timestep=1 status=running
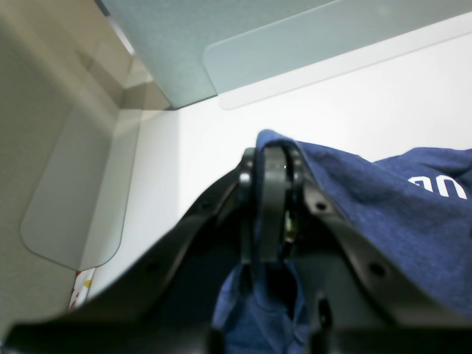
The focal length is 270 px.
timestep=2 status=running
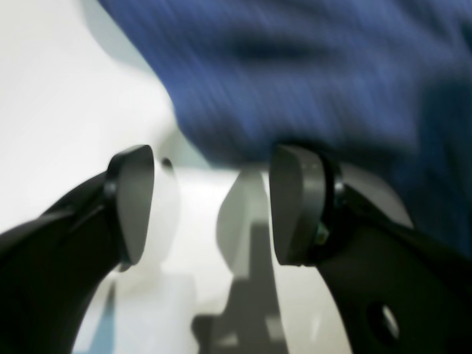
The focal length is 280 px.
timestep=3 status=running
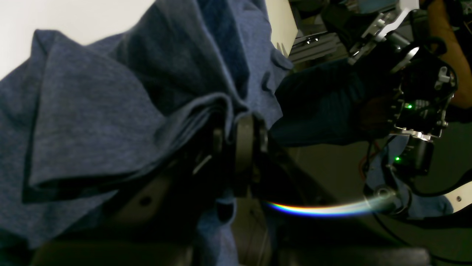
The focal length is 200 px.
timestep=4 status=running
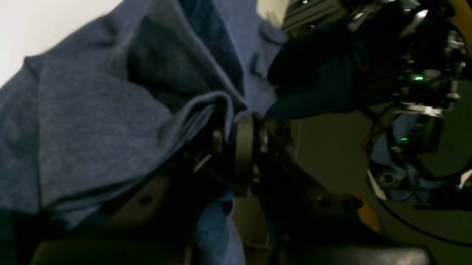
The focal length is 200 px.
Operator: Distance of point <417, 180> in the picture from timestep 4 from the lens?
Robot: 29.7 centimetres
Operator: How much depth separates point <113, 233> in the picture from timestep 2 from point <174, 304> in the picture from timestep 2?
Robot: 4.7 centimetres
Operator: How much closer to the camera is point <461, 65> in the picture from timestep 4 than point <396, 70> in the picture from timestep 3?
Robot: 7.6 centimetres
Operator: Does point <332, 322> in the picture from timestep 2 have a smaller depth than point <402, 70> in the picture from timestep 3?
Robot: Yes
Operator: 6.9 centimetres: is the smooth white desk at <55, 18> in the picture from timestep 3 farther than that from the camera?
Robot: Yes
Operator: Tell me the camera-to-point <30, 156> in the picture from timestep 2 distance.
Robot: 12.3 centimetres
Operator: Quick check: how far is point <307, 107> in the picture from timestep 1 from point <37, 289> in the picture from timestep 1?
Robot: 46.2 centimetres
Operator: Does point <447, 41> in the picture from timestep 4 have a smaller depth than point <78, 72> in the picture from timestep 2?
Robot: No
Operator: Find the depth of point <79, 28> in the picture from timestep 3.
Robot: 13.7 centimetres
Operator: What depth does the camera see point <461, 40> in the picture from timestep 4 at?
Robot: 27.0 centimetres
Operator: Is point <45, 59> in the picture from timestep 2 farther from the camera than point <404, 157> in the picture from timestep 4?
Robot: No
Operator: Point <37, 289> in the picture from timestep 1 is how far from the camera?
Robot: 36.6 centimetres
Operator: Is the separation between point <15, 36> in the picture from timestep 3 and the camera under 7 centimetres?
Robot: No
